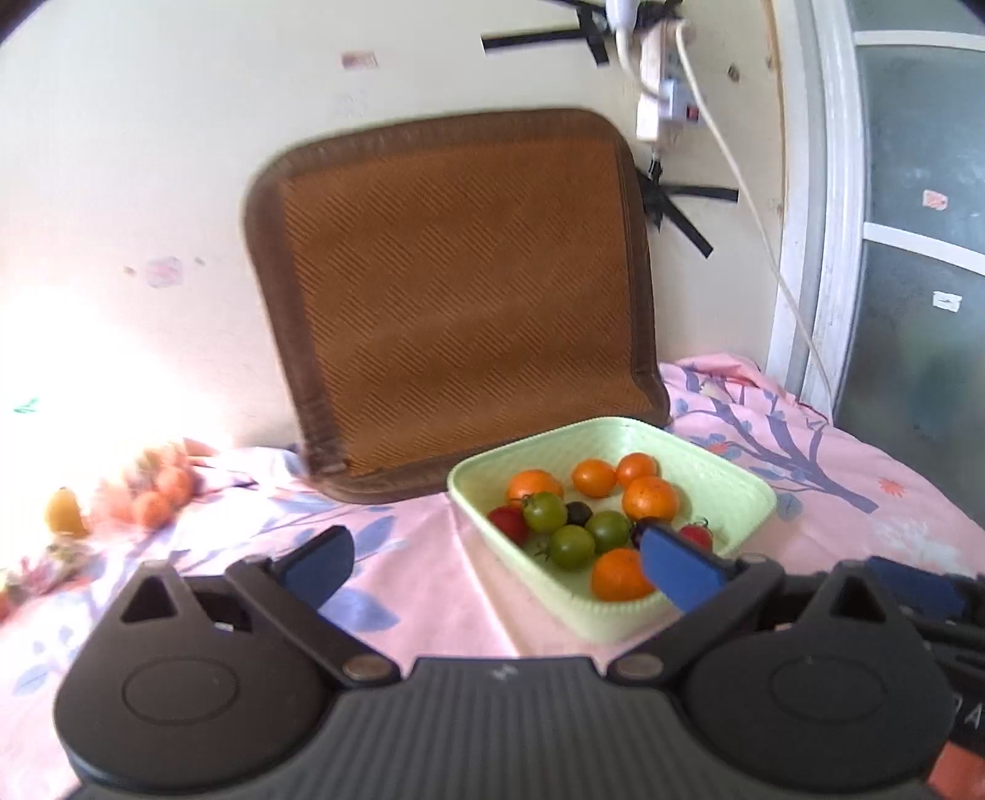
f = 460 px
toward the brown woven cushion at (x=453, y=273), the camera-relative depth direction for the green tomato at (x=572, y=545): farther
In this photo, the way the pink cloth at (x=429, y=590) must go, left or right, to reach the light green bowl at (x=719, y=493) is right.
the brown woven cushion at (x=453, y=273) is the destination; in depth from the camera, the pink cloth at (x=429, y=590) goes farther
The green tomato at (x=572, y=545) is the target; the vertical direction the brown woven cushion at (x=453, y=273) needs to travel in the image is down.
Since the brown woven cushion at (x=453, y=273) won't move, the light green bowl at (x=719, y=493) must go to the left in the image to meet it.
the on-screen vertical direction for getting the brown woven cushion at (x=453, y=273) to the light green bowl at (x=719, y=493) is down
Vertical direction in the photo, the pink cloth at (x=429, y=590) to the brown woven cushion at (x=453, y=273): up.
